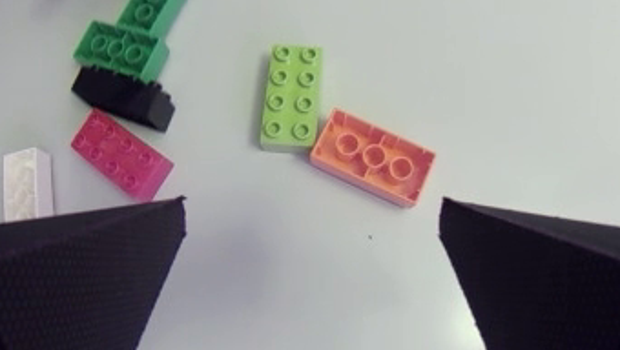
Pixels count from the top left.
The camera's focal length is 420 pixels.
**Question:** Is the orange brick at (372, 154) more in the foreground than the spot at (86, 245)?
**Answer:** nope

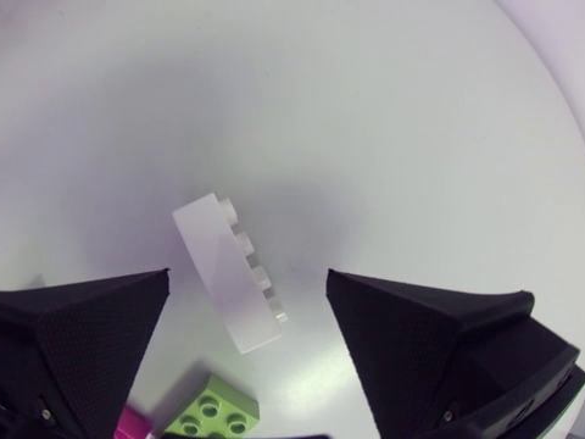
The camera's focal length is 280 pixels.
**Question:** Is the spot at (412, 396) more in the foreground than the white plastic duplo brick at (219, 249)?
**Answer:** yep

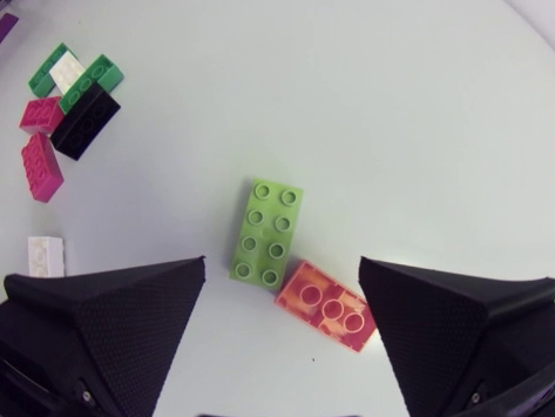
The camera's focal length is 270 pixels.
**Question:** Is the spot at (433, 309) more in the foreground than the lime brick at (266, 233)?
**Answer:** yep

